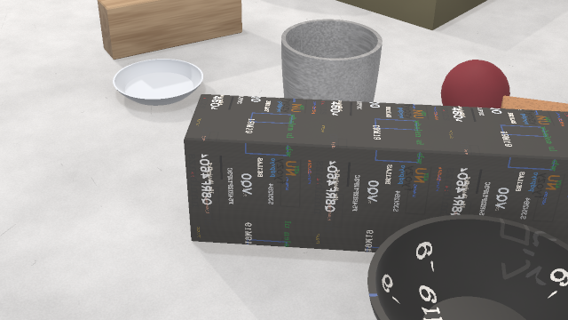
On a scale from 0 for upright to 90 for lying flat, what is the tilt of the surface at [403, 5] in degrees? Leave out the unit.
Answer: 0
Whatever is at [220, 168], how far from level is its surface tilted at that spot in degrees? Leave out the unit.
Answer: 90
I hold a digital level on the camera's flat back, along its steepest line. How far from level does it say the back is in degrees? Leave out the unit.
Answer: 57
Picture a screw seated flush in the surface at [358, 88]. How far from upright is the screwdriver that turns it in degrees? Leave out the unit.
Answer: 87
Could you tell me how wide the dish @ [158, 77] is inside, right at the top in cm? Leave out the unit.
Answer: 6
